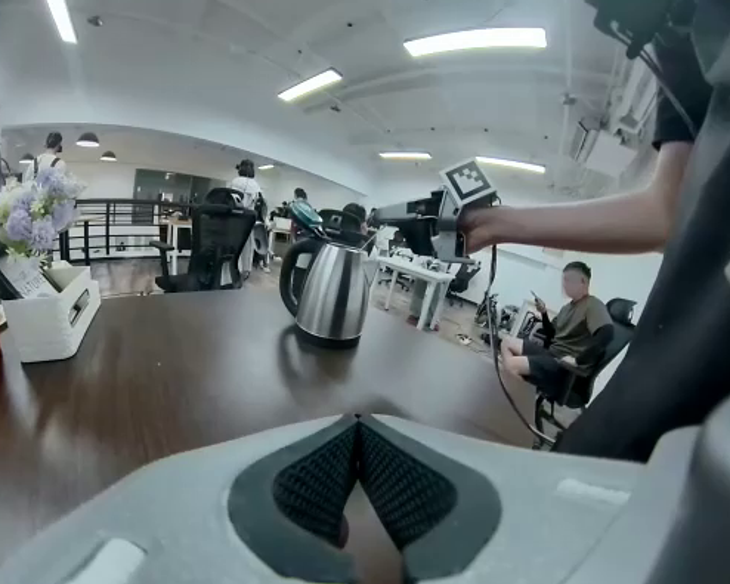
depth of pixel [226, 428]:
0.21 m
3D dist pixel [379, 189] to pixel [285, 265]:
6.00 m
depth of pixel [192, 169]:
3.39 m
est. distance pixel [161, 308] to pixel [438, 246]:
0.61 m
